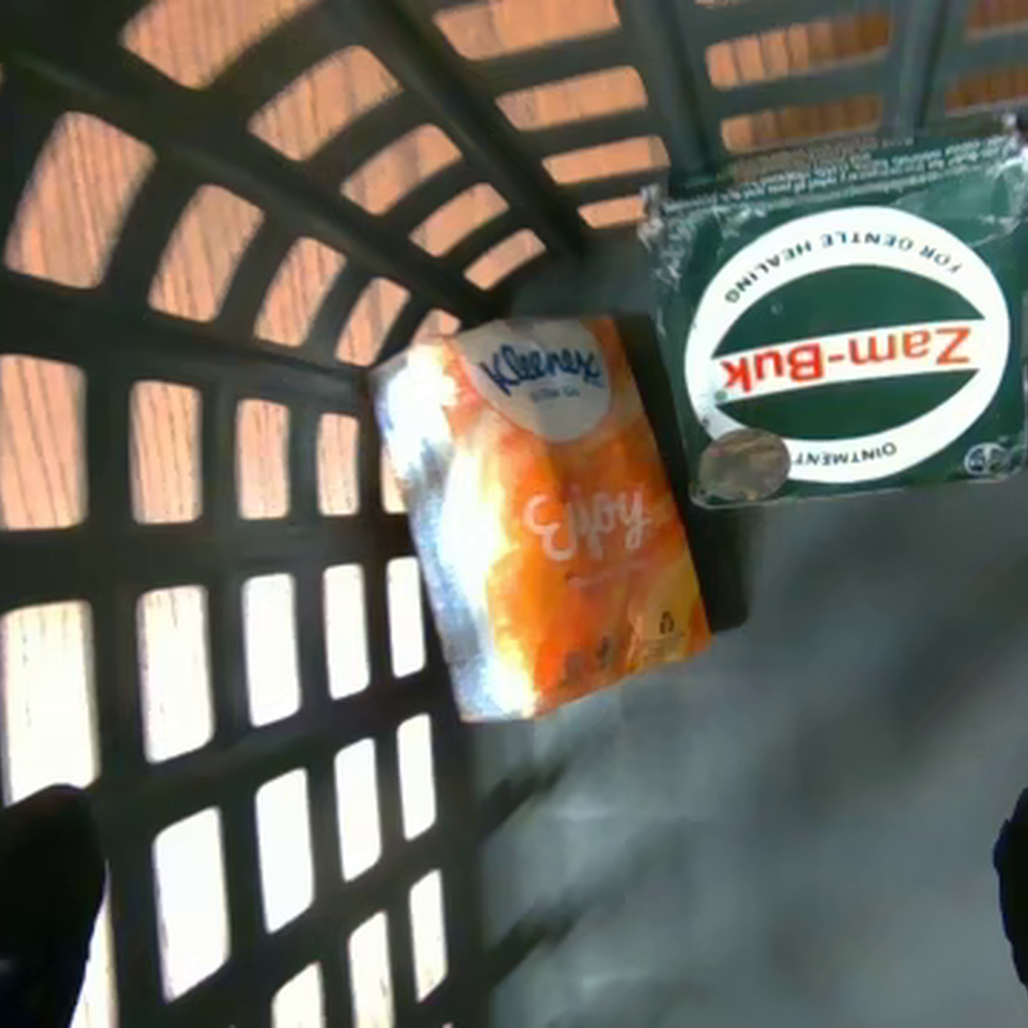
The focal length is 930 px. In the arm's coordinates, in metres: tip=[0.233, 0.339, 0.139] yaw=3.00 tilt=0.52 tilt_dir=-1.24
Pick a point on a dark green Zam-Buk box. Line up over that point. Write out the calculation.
Dark green Zam-Buk box: at (849, 255)
Spot straight below the gripper: (669, 667)
Error right in the picture ≈ 0.035 m
Error up in the picture ≈ 0.079 m
Picture right, in the arm's axes = (cos(yaw), sin(yaw)) = (cos(3.00), sin(3.00)) = (-0.990, 0.141)
Picture up, in the arm's axes = (-sin(yaw), cos(yaw)) = (-0.141, -0.990)
Move = error right × picture right + error up × picture up = 0.035 × (-0.990, 0.141) + 0.079 × (-0.141, -0.990) = (-0.046, -0.073) m
New position = tip + move = (0.233, 0.339) + (-0.046, -0.073) = (0.187, 0.266) m
Distance to move = √((-0.046)² + (-0.073)²) = 0.086 m
Lined up to begin with (within 0.02 m)? 0.086 ≥ 0.02, so no
